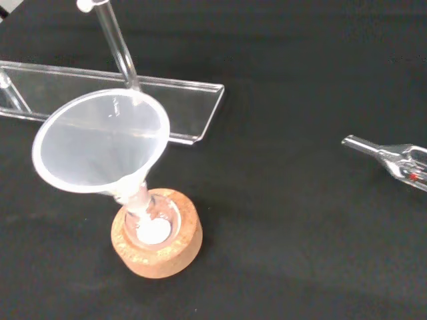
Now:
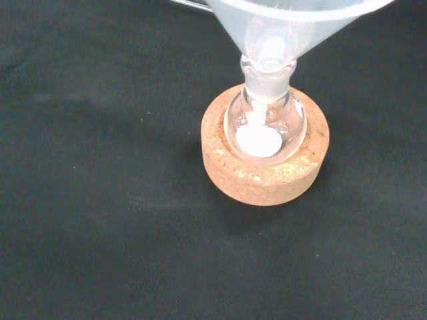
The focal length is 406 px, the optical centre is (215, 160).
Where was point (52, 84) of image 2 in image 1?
[19, 207]
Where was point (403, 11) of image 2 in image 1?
[270, 113]
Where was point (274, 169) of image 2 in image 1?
[157, 252]
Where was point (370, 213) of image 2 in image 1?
[234, 272]
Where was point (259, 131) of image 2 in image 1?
[144, 228]
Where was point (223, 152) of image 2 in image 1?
[124, 245]
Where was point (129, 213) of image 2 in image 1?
[69, 296]
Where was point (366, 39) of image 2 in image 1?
[241, 140]
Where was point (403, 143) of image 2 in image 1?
[260, 216]
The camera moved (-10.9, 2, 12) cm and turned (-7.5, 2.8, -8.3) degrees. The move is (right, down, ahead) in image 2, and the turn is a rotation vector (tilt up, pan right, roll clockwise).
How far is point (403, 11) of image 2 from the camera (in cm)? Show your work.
Match in image 1: (270, 113)
Lens distortion: small
Without the rotation = (270, 113) rotated by (7.5, -2.8, 8.3) degrees = (261, 66)
Shift in x = 261 - 403 = -142 px
Pixels from centre = 261 - 215 = 46 px
Depth = (focal length * move right - pixels from centre * move ahead) / shift = (406 * (-10.9) - 46 * 12) / (-142) = (-4425.4 - 552) / (-142) = -4977.4 / (-142) = 35.1 cm
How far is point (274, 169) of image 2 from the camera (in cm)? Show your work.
Match in image 1: (157, 252)
Lens distortion: small
Without the rotation = (157, 252) rotated by (7.5, -2.8, 8.3) degrees = (129, 188)
Shift in x = 129 - 274 = -145 px
Pixels from centre = 129 - 215 = -86 px
Depth = (focal length * move right - pixels from centre * move ahead) / shift = (406 * (-10.9) - (-86) * 12) / (-145) = (-4425.4 - (-1032)) / (-145) = -3393.4 / (-145) = 23.4 cm
